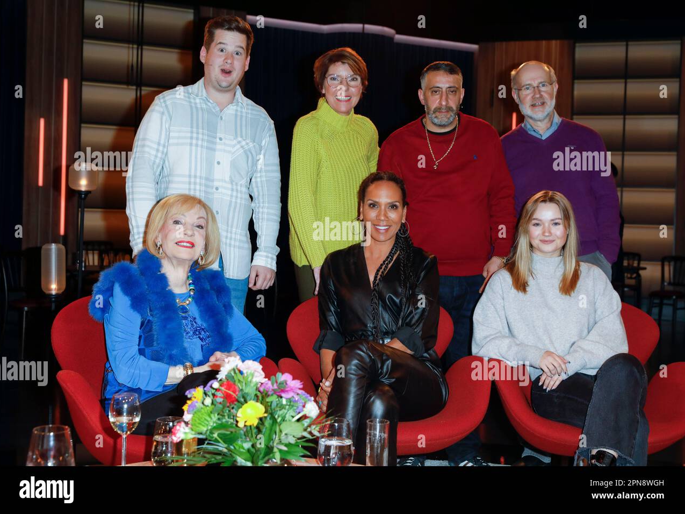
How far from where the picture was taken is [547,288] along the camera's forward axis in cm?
290

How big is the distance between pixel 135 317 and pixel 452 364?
1531 millimetres

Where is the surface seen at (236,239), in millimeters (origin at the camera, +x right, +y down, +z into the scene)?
(-455, -75, 3013)

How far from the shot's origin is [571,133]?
11.0 ft

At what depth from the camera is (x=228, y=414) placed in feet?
5.10

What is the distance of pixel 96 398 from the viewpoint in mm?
2339

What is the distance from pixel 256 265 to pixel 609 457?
62.7 inches

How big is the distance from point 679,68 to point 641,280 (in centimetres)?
287

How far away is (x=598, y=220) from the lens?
10.8 feet

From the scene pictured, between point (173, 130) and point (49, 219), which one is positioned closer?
point (173, 130)

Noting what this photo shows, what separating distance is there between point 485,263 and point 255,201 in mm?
1116

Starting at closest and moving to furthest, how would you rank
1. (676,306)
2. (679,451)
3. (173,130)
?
(173,130) < (679,451) < (676,306)

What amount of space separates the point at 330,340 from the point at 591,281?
1.10 meters

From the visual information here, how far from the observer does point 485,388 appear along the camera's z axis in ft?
9.01

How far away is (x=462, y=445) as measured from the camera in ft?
10.7

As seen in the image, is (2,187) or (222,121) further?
(2,187)

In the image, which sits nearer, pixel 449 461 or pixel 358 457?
pixel 358 457

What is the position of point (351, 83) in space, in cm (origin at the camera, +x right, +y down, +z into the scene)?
(4, -78, 318)

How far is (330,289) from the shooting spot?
9.49ft

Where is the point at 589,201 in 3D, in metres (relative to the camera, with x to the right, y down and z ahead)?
(1.14, -0.26, 3.27)

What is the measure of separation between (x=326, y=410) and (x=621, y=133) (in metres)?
8.23

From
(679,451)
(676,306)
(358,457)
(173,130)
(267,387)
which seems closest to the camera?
(267,387)

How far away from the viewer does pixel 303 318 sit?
9.94ft
